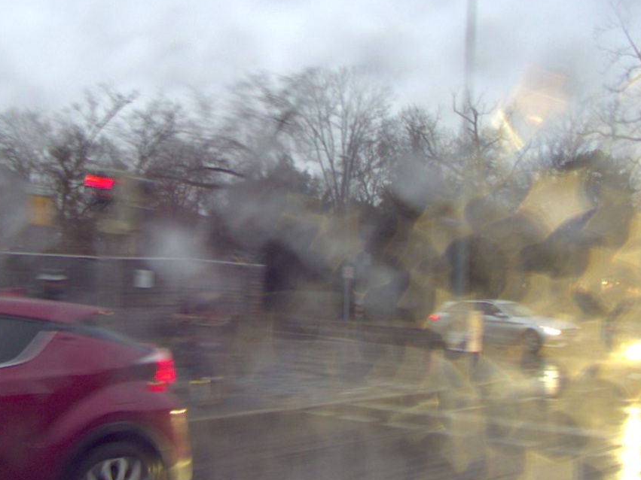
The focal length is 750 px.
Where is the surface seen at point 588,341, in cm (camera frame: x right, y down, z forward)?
(763, 288, 2302)

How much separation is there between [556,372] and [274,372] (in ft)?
36.9

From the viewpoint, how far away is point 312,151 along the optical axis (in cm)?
2406

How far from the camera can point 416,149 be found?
131ft

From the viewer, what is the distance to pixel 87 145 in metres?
41.2

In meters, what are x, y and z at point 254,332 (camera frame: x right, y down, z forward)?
(-1.94, 2.57, 21.62)

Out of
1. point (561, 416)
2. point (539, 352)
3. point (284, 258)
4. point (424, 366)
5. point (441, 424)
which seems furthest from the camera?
point (284, 258)

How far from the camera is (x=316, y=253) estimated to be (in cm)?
5237

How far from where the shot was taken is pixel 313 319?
41.8m

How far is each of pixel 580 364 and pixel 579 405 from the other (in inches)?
492

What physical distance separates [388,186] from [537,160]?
11.3 m

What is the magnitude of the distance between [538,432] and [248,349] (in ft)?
31.7

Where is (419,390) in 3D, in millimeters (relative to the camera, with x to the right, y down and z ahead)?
(1599, 2427, 12717)

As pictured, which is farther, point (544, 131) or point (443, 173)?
point (443, 173)

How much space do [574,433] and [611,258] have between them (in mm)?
57923

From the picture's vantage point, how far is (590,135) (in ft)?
137

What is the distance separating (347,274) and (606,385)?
27199mm

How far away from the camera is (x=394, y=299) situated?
1638 inches

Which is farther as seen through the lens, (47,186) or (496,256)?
(496,256)

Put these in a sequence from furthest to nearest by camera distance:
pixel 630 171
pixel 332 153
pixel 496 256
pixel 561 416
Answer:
pixel 332 153
pixel 496 256
pixel 630 171
pixel 561 416

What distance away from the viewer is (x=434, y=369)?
1550cm

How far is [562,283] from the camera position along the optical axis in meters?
41.9

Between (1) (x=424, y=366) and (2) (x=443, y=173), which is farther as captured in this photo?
(2) (x=443, y=173)
